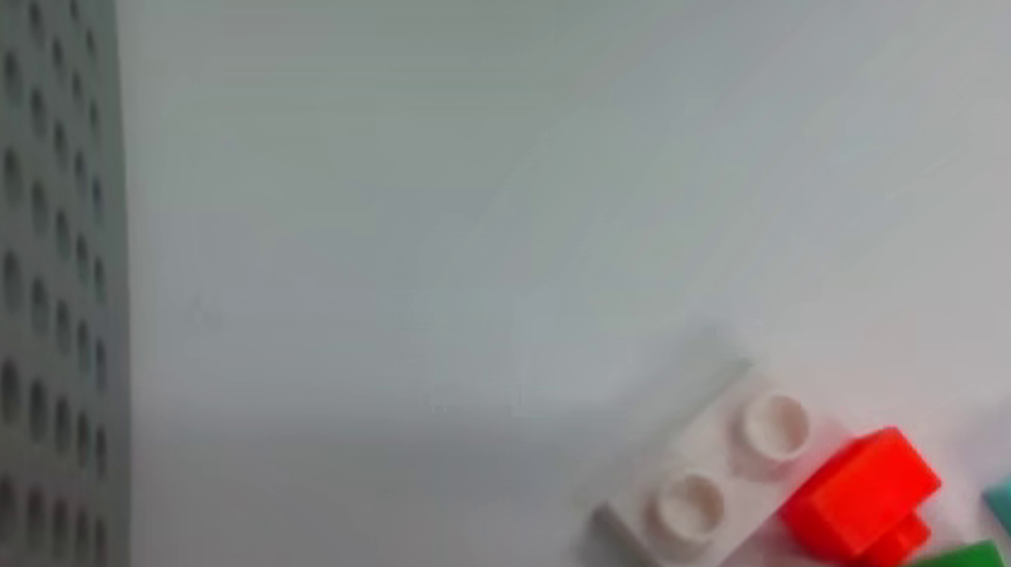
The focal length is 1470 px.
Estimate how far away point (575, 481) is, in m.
0.20
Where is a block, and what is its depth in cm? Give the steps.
Pixel: (700, 495)
Edge pixels: (640, 553), (797, 396)
Size in pixels = √((797 − 640)² + (553 − 396)²) = 222 px
Actual size ≈ 2.9 cm
Distance = focal length × actual size / size in pixels = 1470 × 2.9 / 222 = 19.2 cm
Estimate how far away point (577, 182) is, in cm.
21.4
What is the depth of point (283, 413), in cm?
20.4
